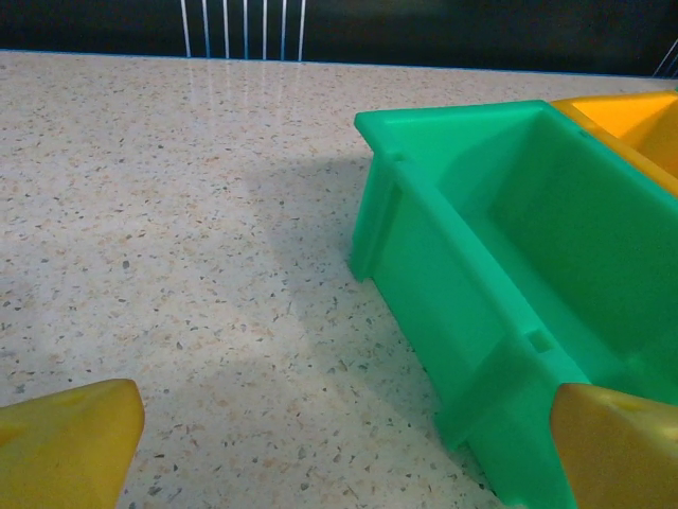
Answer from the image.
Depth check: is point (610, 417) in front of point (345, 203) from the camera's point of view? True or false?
True.
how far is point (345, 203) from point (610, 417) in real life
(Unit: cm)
20.9 cm.
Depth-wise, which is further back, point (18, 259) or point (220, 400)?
Point (18, 259).
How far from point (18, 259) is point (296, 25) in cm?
33.1 cm.
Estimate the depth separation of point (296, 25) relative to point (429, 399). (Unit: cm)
22.5 cm.
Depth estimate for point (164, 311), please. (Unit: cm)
19.4 cm.
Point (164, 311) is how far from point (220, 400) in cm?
5.3 cm.
